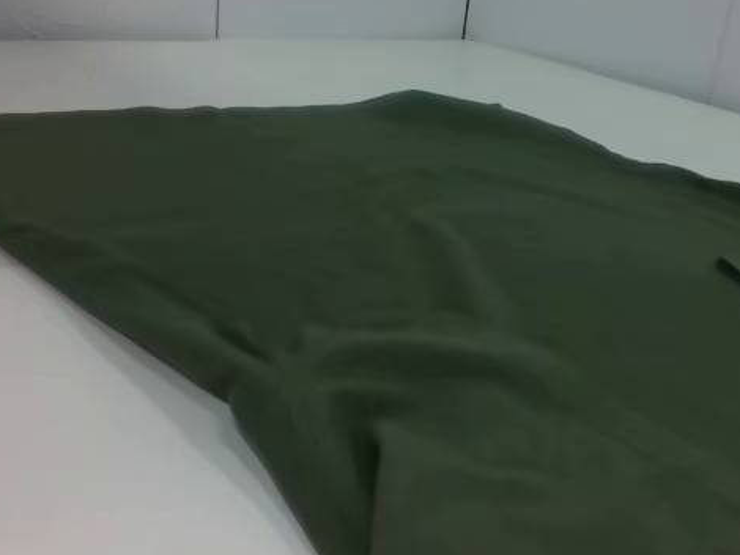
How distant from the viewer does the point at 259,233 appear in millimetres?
533

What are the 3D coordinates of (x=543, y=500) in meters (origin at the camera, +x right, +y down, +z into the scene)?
(0.057, 0.073, 0.316)

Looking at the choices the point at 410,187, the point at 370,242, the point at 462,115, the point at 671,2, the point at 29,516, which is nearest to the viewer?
the point at 29,516

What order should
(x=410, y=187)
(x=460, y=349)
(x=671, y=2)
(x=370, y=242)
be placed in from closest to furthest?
(x=460, y=349), (x=370, y=242), (x=410, y=187), (x=671, y=2)

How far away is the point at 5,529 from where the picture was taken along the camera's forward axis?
27.9 centimetres

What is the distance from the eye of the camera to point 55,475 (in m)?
0.305

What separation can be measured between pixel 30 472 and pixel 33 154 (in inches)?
14.57

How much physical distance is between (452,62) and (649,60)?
0.228 meters

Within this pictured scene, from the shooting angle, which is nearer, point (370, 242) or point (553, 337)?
point (553, 337)

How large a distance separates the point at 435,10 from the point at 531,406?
100.6 centimetres

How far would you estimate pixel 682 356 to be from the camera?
43.2cm

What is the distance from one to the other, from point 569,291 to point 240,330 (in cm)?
17.9

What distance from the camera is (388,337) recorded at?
408mm

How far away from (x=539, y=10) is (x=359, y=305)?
0.888 metres

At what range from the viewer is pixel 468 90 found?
0.993m

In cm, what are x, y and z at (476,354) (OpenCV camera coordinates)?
(4.4, 3.2, 40.1)

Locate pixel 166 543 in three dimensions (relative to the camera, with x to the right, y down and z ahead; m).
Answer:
(-0.059, 0.077, 0.279)

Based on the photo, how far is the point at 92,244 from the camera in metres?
0.491

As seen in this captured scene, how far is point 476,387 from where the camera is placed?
1.246 ft

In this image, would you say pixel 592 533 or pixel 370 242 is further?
pixel 370 242

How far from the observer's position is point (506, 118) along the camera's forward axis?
0.830 meters

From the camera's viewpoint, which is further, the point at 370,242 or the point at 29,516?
the point at 370,242

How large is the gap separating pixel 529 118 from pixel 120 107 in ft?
1.124
